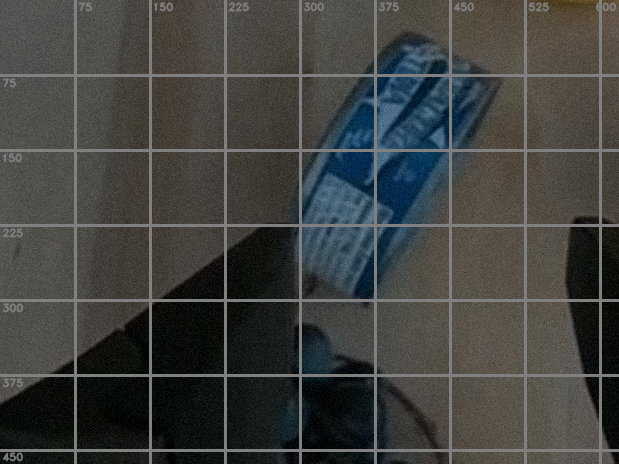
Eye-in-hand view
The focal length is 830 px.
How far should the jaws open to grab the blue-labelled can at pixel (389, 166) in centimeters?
3.5
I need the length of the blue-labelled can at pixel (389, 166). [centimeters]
7.7
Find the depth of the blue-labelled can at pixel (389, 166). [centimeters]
22.7
